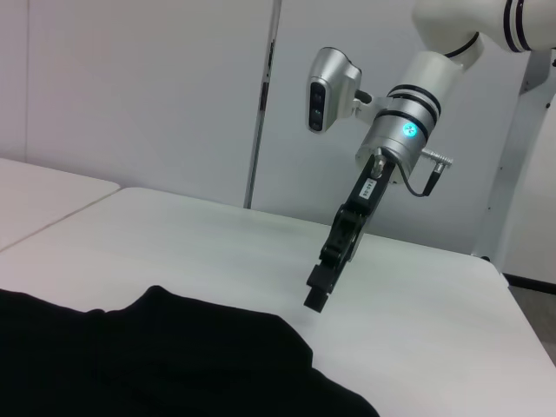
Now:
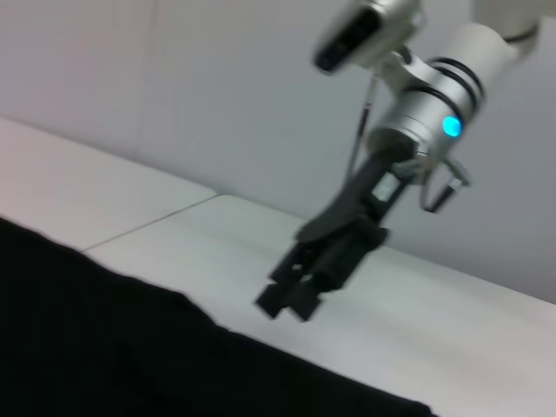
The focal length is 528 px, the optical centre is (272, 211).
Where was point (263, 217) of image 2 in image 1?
[172, 206]
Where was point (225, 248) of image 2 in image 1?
[130, 245]
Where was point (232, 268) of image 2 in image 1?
[138, 266]
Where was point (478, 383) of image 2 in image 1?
[396, 345]
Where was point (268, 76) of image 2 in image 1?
[157, 56]
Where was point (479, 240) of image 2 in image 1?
[389, 201]
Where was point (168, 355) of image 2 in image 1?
[64, 374]
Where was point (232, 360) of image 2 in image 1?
[137, 367]
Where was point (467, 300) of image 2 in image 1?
[383, 262]
